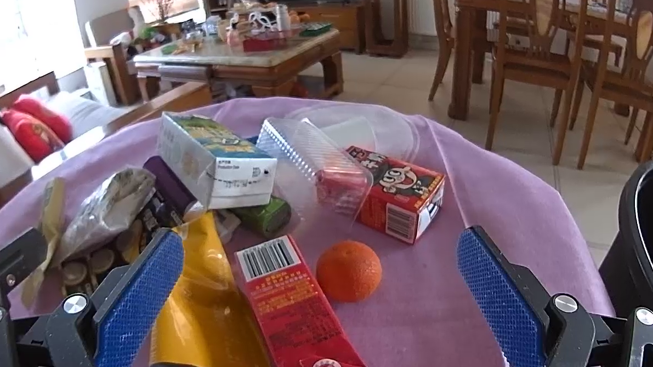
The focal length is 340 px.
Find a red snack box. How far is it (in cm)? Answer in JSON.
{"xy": [396, 196], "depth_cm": 19.7}
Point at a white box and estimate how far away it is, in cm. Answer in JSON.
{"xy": [215, 164], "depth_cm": 17.1}
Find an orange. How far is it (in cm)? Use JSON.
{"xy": [347, 271], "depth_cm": 15.6}
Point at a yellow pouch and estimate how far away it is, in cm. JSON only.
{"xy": [205, 317], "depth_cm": 12.5}
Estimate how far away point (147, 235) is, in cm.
19.0
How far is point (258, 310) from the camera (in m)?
0.115
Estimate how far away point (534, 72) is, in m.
1.322
